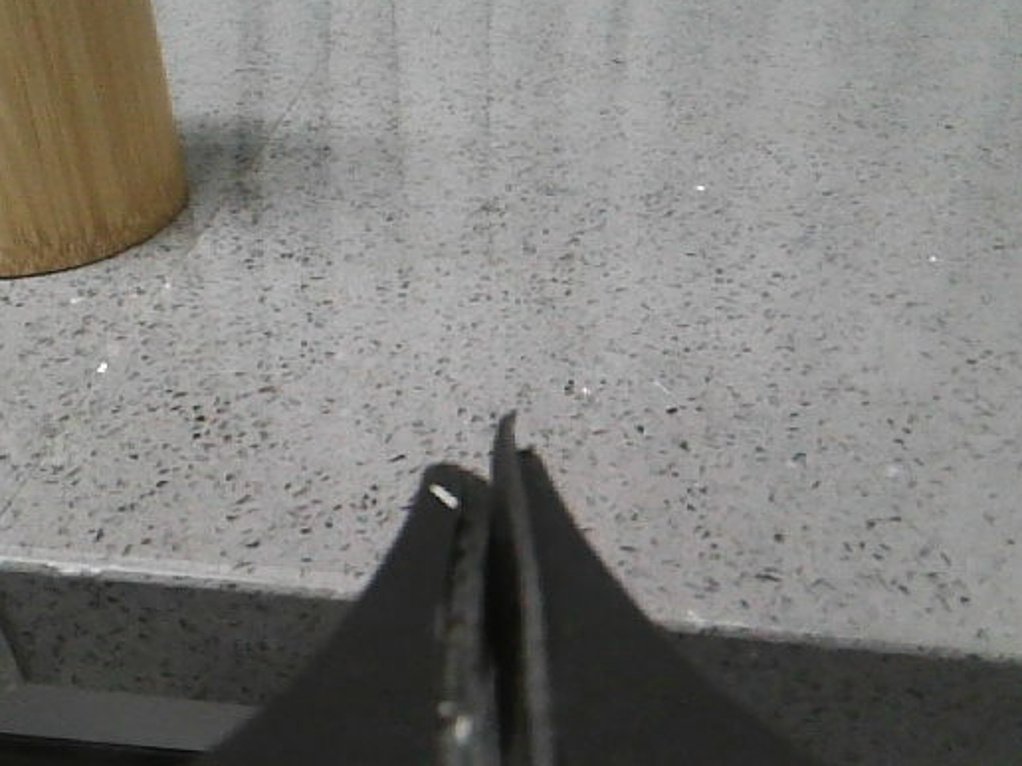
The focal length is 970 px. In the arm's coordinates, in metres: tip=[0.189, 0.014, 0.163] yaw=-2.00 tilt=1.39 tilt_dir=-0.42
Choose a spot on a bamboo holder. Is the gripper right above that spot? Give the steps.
Bamboo holder: at (0, 52)
Going straight down, the gripper lands: below the picture
Gap right in the picture ≈ -0.116 m
Gap up in the picture ≈ 0.148 m
Picture right, in the arm's axes = (cos(yaw), sin(yaw)) = (cos(-2.00), sin(-2.00)) = (-0.416, -0.909)
Picture up, in the arm's axes = (-sin(yaw), cos(yaw)) = (0.909, -0.416)
Move = gap right * picture right + gap up * picture up = -0.116 * (-0.416, -0.909) + 0.148 * (0.909, -0.416) = (0.183, 0.044) m
New position = tip + move = (0.189, 0.014) + (0.183, 0.044) = (0.372, 0.058) m
Distance to move = sqrt(0.183^2 + 0.044^2) = 0.188 m
Lined up (within 0.02 m)? 0.188 >= 0.02, so no
